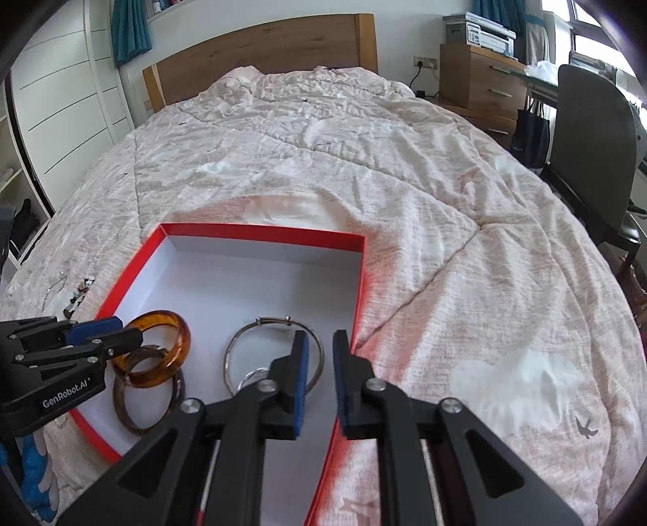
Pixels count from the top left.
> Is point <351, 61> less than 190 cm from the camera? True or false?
true
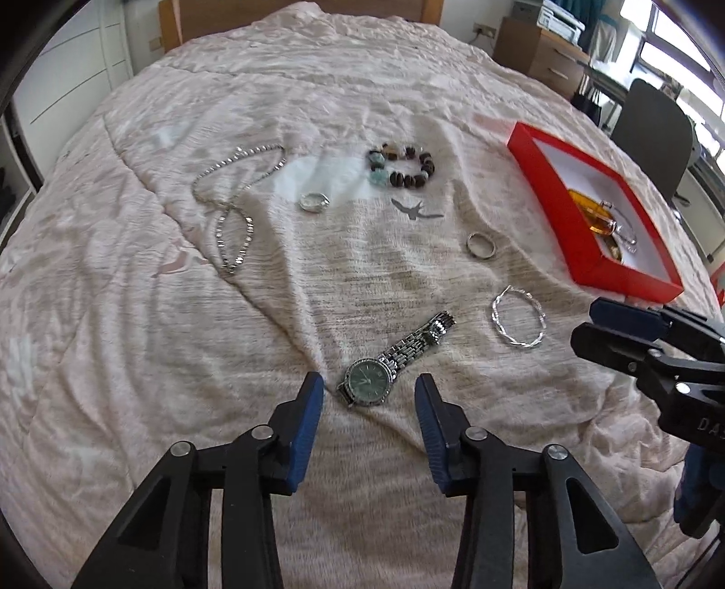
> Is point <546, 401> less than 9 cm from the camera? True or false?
false
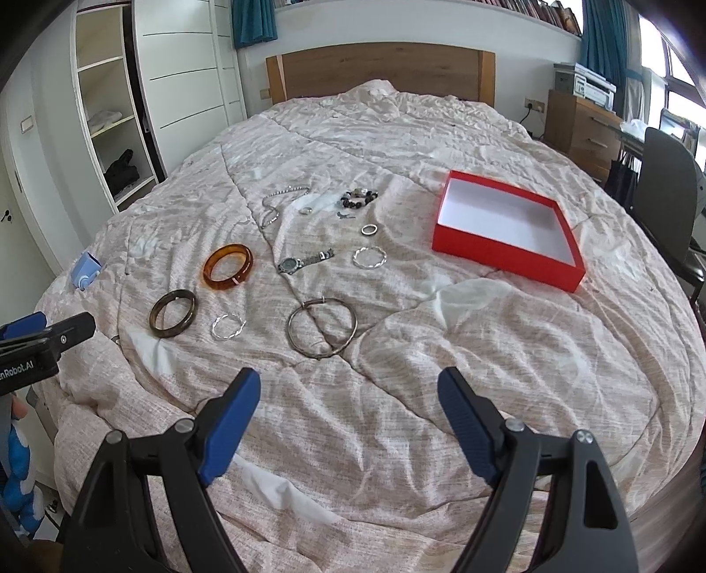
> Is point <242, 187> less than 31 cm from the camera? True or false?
false
